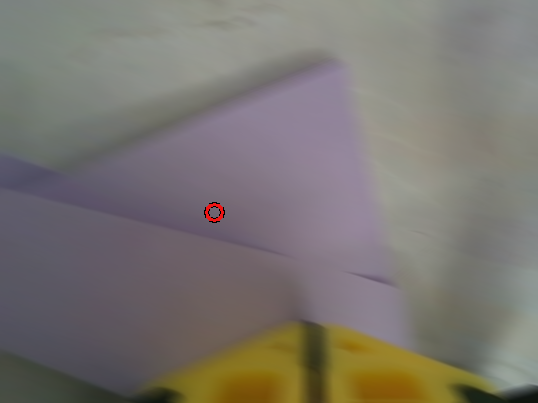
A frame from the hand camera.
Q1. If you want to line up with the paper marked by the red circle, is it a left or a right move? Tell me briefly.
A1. The paper marked by the red circle is positioned to the gripper's left.

